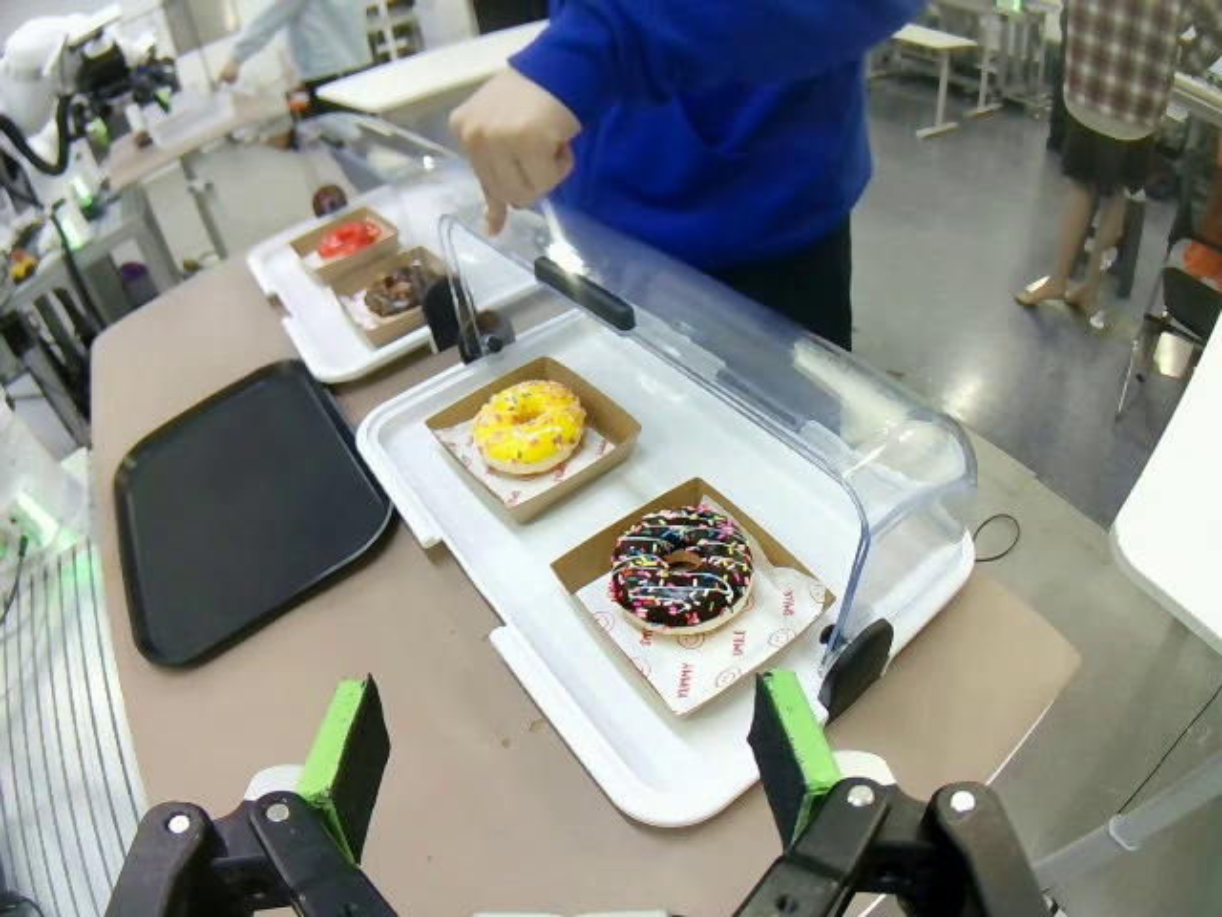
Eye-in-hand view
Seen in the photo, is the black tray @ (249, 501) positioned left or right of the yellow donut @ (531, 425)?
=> left
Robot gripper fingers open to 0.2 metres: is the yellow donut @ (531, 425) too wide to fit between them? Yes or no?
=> no
